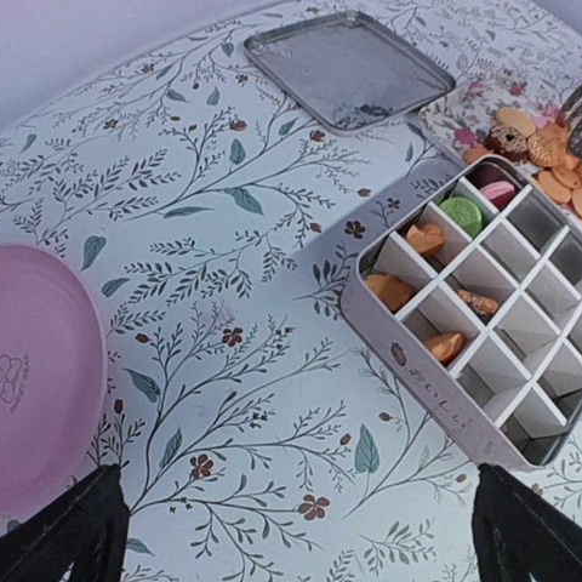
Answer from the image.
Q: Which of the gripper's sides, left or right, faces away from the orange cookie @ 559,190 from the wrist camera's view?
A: Left.
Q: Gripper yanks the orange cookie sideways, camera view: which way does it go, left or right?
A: Left.
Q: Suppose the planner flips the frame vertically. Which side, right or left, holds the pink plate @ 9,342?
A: Left.
